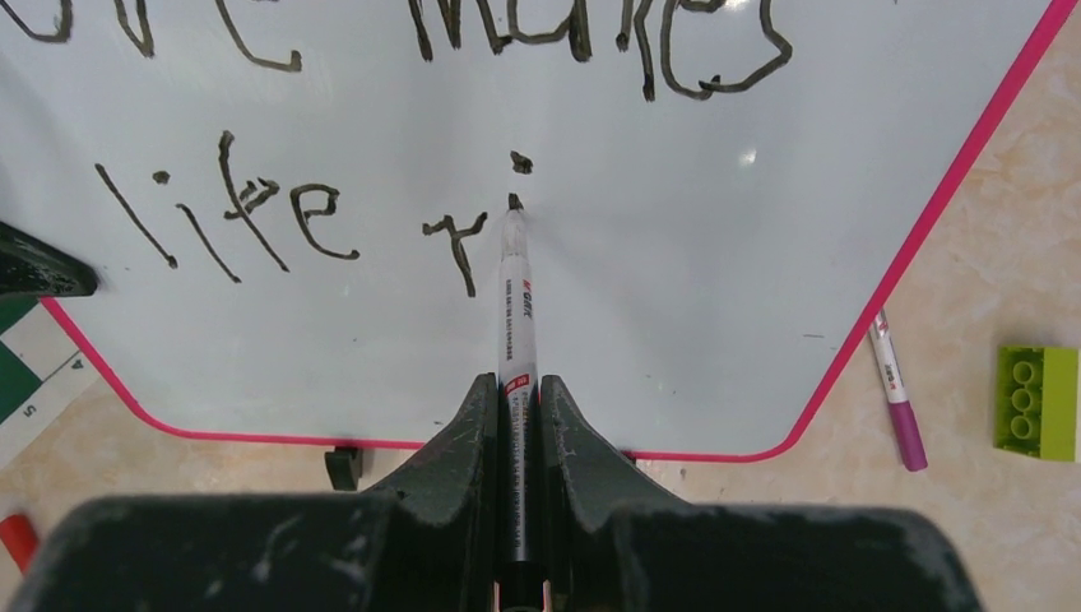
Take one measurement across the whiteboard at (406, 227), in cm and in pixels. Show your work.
Real span: about 33.0 cm
Endpoints: (18, 227), (912, 227)
Span in the image = 912 - 18 = 894 px
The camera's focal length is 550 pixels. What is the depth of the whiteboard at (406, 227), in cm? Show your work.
Depth = focal length * real span / span in the image = 550 * 33.0 / 894 = 20.3 cm
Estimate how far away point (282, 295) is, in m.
0.229
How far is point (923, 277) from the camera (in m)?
0.335
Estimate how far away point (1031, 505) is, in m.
0.330
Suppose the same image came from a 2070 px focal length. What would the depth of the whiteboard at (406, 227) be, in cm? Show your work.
Depth = focal length * real span / span in the image = 2070 * 33.0 / 894 = 76.4 cm
